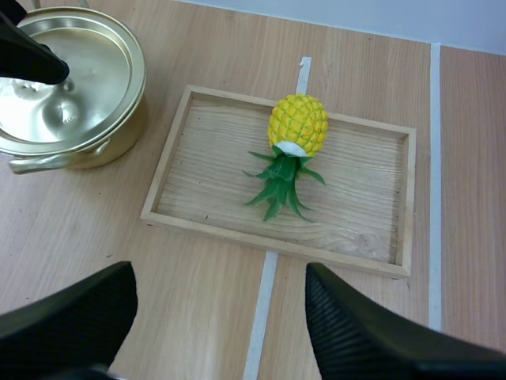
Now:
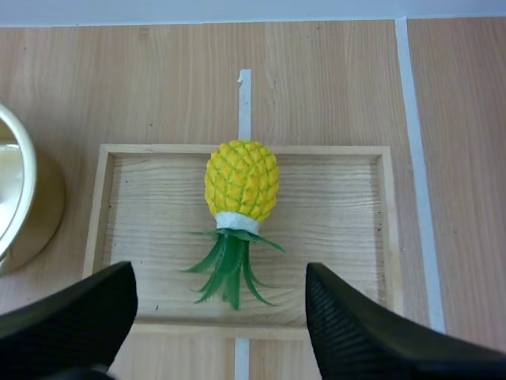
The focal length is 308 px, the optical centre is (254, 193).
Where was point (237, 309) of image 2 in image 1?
[273, 230]
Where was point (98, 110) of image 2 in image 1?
[184, 64]
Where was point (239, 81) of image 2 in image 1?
[301, 64]
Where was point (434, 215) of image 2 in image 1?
[443, 193]
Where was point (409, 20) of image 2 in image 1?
[442, 46]
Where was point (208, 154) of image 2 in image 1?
[271, 106]
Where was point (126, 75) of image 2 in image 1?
[211, 43]
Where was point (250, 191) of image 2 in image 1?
[308, 128]
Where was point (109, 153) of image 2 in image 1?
[191, 93]
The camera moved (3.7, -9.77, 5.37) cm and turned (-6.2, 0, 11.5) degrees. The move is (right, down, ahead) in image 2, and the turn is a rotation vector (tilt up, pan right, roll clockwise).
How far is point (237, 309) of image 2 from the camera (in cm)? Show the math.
Same point in image 1: (273, 230)
Lens distortion: small
With the camera's turn undone = (273, 230) rotated by (6.2, 0, -11.5) degrees = (277, 192)
Shift in y = 192 - 309 = -117 px
Pixels from centre = 192 - 193 = -1 px
Depth = (focal length * move down - pixels from centre * move ahead) / shift = (308 * (-9.77) - (-1) * 5.37) / (-117) = (-3009.16 - (-5.37)) / (-117) = -3003.79 / (-117) = 25.7 cm
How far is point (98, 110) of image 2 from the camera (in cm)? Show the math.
Same point in image 1: (184, 64)
Lens distortion: small
With the camera's turn undone = (184, 64) rotated by (6.2, 0, -11.5) degrees = (151, 41)
Shift in y = 41 - 110 = -69 px
Pixels from centre = 41 - 193 = -152 px
Depth = (focal length * move down - pixels from centre * move ahead) / shift = (308 * (-9.77) - (-152) * 5.37) / (-69) = (-3009.16 - (-816.24)) / (-69) = -2192.92 / (-69) = 31.8 cm
